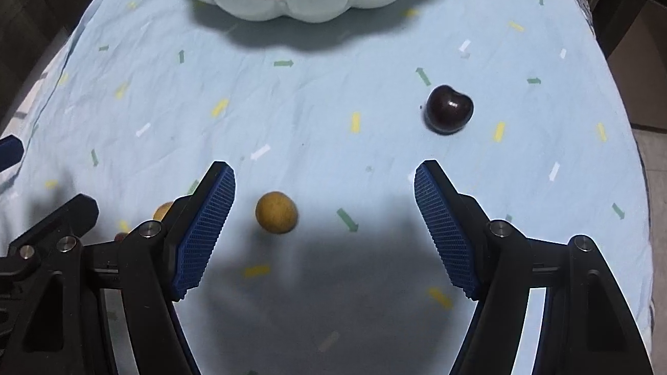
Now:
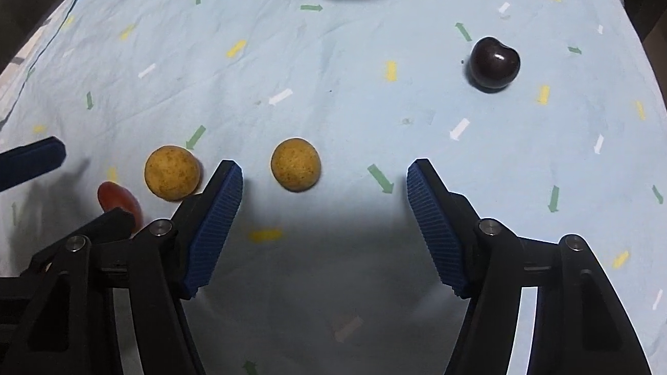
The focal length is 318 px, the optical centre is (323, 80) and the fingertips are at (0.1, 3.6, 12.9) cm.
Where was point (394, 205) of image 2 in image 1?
[361, 241]
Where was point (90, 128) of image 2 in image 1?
[99, 185]
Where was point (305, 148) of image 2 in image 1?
[282, 200]
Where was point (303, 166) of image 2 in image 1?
[281, 217]
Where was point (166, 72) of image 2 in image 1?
[161, 132]
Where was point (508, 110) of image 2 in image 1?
[463, 150]
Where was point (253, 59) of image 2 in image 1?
[235, 117]
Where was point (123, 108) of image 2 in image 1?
[126, 166]
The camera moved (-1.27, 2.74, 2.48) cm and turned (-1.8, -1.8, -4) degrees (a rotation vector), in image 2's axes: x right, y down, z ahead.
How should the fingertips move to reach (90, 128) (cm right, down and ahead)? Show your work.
Match in image 1: (99, 185)
Lens distortion: too large to triangulate
Estimated depth ≈ 16.0 cm
Right of the camera ≈ -14.8 cm
Down from the camera ≈ 3.0 cm
From the fingertips = (right, down, depth) - fingertips = (-14.8, 3.0, 16.0) - (0.1, 3.6, 12.9) = (-14.9, -0.6, 3.1) cm
Between the fingers? no
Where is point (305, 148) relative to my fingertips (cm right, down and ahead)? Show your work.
Match in image 1: (282, 200)
Lens distortion: too large to triangulate
Estimated depth ≈ 13.5 cm
Right of the camera = (x - centre x) · depth / focal length = (305 - 323) · 13.5 / 318 = -0.8 cm
Down from the camera = (y - centre y) · depth / focal length = (148 - 80) · 13.5 / 318 = 2.9 cm
From the fingertips = (right, down, depth) - fingertips = (-0.8, 2.9, 13.5) - (0.1, 3.6, 12.9) = (-0.9, -0.7, 0.6) cm
Between the fingers? maybe
